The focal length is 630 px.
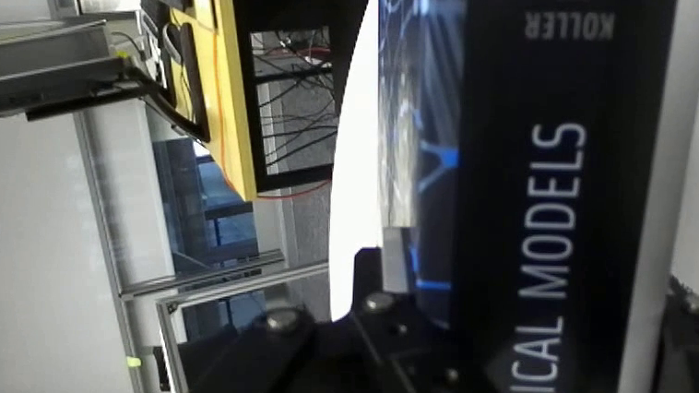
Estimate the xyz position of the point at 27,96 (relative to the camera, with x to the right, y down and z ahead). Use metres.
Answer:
(-0.585, -0.183, 1.173)

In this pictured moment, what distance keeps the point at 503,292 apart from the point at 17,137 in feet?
12.380

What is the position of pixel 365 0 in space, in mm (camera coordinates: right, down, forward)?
(32, -371, 1189)

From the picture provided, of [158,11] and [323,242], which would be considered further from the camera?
[323,242]

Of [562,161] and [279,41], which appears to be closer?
[562,161]

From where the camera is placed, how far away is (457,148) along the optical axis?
0.106 metres

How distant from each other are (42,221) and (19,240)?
0.500 ft

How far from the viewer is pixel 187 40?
140.3cm

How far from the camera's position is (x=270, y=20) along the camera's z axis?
1.945 meters

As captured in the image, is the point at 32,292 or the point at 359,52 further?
the point at 32,292

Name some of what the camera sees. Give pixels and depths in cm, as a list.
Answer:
- thick dark book (569,79): 10.0 cm

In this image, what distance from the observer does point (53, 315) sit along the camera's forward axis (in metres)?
3.742

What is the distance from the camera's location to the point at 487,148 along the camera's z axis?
105 mm

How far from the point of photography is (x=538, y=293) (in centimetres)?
11.5

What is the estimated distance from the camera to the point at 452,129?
0.345 feet

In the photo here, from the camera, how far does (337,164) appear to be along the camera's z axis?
633 millimetres

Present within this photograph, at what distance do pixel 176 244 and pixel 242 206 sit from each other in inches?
18.94

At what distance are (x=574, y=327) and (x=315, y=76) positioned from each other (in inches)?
95.77
